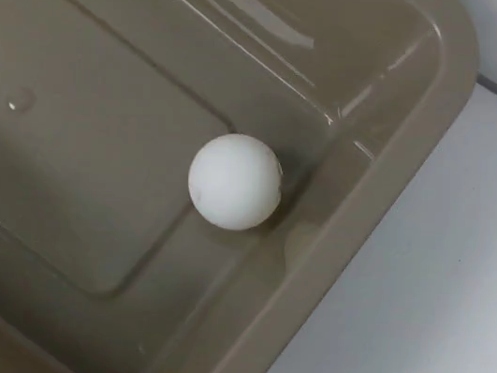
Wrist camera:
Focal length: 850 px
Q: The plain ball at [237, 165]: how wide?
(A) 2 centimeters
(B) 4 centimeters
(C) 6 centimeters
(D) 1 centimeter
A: (B)
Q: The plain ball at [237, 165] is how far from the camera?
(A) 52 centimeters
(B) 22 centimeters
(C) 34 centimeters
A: (C)
